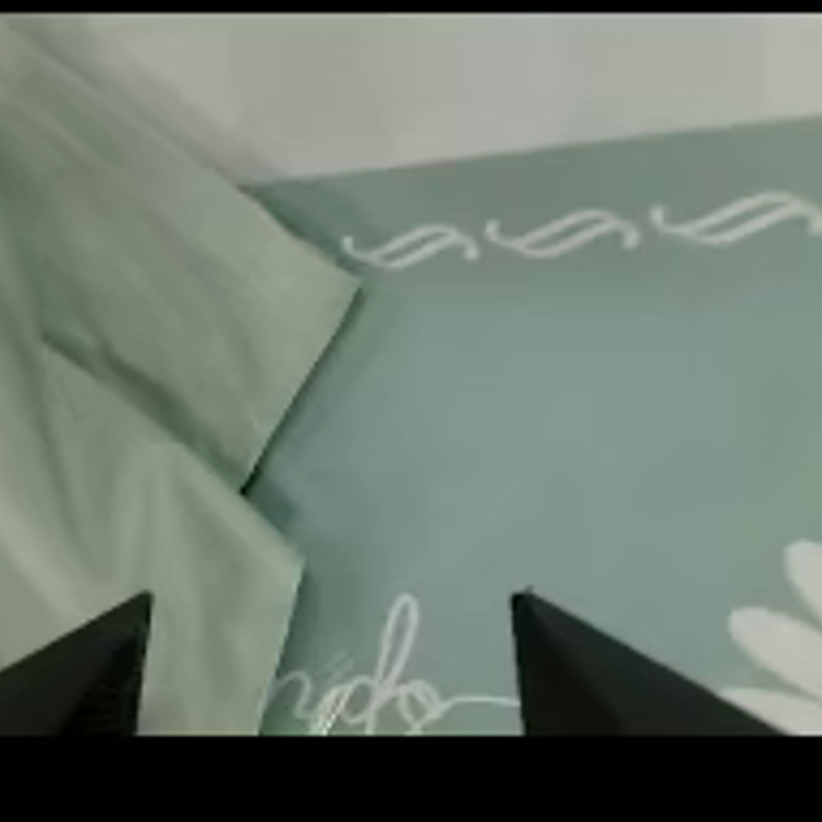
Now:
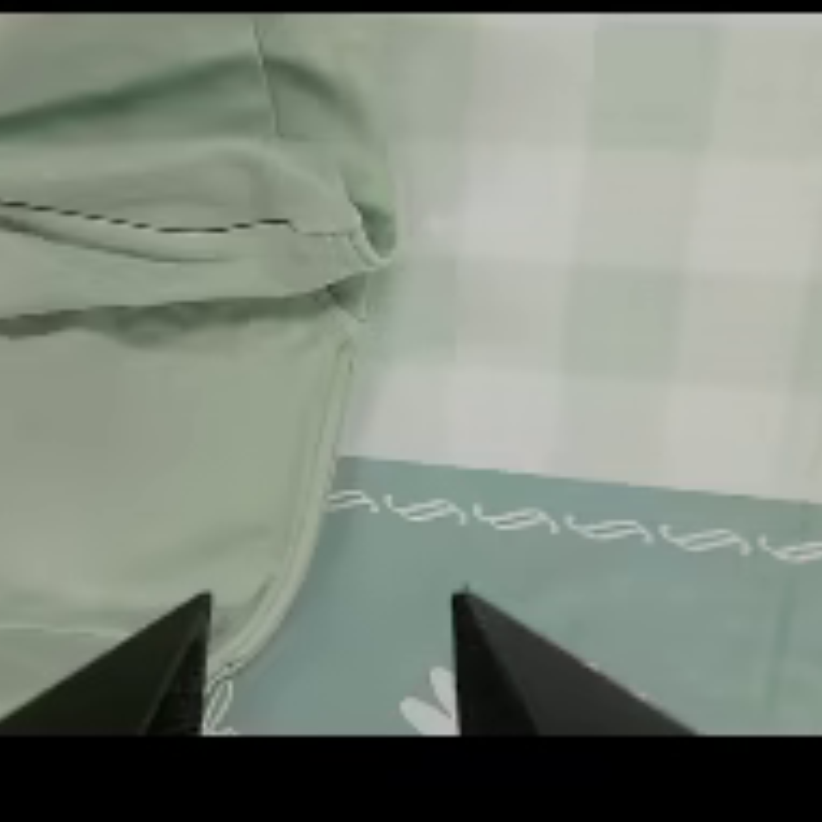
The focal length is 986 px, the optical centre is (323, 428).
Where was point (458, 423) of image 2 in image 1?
out of view
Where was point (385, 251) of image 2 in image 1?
out of view
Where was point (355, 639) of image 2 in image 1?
[615, 531]
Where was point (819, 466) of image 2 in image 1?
out of view
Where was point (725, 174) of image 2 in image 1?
out of view
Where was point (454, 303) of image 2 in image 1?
out of view
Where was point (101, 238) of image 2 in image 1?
out of view
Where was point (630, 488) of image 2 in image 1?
out of view
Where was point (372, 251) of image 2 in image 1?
out of view
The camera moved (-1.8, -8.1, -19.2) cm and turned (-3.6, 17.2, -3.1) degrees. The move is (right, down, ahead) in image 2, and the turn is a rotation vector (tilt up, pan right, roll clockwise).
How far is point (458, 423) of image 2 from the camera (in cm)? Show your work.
Same point in image 1: out of view, so can't triangulate
Estimated depth ≈ 38.7 cm
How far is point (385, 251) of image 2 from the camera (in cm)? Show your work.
Same point in image 1: out of view, so can't triangulate
Estimated depth ≈ 36.4 cm
